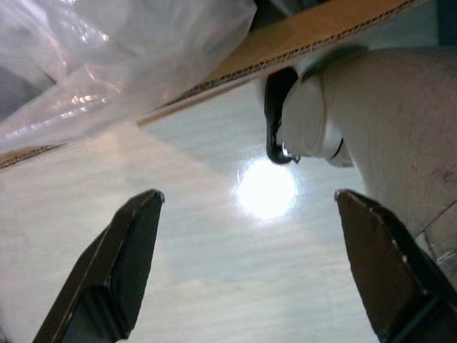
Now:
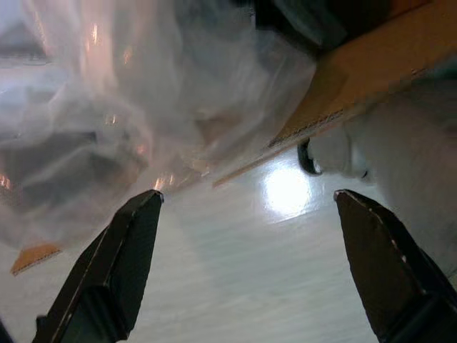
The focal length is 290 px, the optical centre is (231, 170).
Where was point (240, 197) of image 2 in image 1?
[206, 177]
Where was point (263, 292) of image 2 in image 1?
[218, 278]
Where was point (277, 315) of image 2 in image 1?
[229, 303]
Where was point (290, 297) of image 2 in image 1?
[245, 286]
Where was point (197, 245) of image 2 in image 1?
hidden
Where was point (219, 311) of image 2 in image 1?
[171, 293]
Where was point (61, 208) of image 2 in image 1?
out of view
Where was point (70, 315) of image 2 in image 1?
on the gripper
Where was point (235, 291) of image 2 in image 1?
[189, 274]
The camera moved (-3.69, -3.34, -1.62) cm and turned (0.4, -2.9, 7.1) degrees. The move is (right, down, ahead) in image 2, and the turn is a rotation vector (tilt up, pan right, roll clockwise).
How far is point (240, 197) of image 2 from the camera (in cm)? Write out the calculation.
Same point in image 1: (206, 177)
Lens distortion: small
Corrected for the turn = (206, 177) rotated by (-0.4, 2.9, -7.1) degrees = (222, 181)
Shift in x = 222 − 240 = -18 px
Pixels from centre = 222 − 231 = -9 px
Depth = (focal length × move right − pixels from centre × move ahead) ÷ shift = (290 × (-3.69) − (-9) × (-1.62)) ÷ (-18) = (-1070.1 − 14.58) ÷ (-18) = -1084.68 ÷ (-18) = 60.3 cm
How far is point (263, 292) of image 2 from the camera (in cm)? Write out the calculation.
Same point in image 1: (218, 278)
Lens distortion: small
Corrected for the turn = (218, 278) rotated by (-0.4, 2.9, -7.1) degrees = (246, 280)
Shift in x = 246 − 263 = -17 px
Pixels from centre = 246 − 231 = 15 px
Depth = (focal length × move right − pixels from centre × move ahead) ÷ shift = (290 × (-3.69) − 15 × (-1.62)) ÷ (-17) = (-1070.1 − (-24.3)) ÷ (-17) = -1045.8 ÷ (-17) = 61.5 cm
